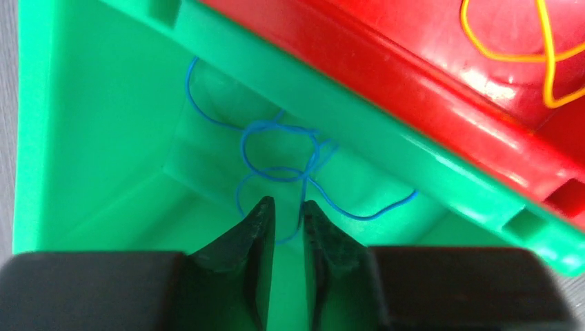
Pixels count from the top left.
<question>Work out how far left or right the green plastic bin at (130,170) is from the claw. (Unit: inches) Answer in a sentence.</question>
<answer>The left/right displacement of the green plastic bin relative to the tool tip is 2.9in left.</answer>
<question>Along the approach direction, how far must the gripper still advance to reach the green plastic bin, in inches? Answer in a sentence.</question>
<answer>Along where the gripper points, the separation between its tips and the green plastic bin is 0.2in.</answer>
